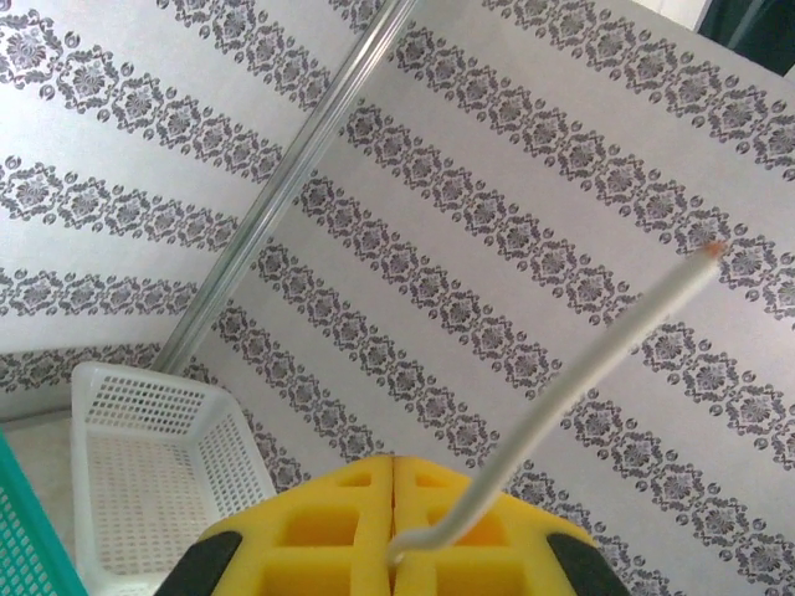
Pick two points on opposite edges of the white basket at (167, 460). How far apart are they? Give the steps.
Real size ~ 26.0 cm
Edges: (73, 479), (270, 479)
Apparent size = 270 - 73 = 197 px
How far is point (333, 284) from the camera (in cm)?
78.4
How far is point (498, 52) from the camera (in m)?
0.687
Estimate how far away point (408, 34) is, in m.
0.736
